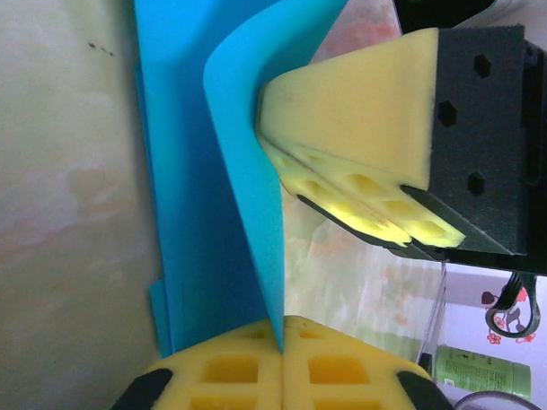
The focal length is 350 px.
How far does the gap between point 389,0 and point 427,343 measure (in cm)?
38.9

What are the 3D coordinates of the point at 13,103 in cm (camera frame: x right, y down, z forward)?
(-3.7, -1.4, 5.0)

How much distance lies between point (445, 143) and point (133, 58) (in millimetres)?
66

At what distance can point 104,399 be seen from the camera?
6.4 centimetres

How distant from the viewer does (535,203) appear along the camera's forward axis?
9.8cm

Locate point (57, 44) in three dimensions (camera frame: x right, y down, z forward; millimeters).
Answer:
(-33, -25, 54)

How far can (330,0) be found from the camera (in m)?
0.093

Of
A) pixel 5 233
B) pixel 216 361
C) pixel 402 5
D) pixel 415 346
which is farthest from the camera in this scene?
pixel 415 346

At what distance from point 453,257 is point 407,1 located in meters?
0.101

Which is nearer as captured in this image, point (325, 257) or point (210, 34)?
point (210, 34)

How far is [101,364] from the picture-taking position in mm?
63

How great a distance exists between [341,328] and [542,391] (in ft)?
1.948

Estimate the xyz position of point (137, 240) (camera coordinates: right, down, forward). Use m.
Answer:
(-0.026, 0.007, 0.069)

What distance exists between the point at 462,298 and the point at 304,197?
58.8 cm

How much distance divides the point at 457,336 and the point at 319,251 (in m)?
0.593

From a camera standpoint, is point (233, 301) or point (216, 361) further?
point (233, 301)

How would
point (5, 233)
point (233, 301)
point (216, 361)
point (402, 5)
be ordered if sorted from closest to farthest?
point (5, 233), point (216, 361), point (233, 301), point (402, 5)

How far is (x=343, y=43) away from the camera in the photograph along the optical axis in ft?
0.506

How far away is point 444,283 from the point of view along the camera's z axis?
0.576 m

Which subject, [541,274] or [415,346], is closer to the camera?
[541,274]

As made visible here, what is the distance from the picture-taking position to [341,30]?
152 millimetres

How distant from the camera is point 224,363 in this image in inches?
2.81

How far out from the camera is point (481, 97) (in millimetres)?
80
